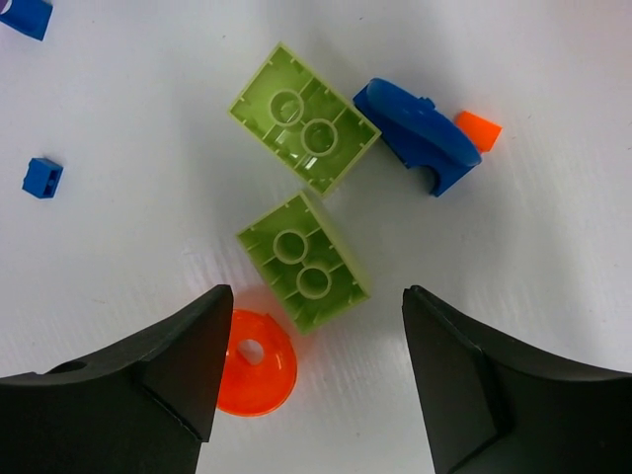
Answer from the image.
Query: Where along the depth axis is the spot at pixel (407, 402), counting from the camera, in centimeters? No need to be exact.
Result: approx. 17 cm
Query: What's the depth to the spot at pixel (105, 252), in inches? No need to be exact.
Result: approx. 7 in
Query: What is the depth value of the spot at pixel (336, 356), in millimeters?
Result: approx. 172 mm
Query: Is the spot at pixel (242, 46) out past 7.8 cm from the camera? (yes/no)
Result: yes
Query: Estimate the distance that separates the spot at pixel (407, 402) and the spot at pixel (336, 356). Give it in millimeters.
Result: approx. 37 mm
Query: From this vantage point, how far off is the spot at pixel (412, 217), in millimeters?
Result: approx. 158 mm
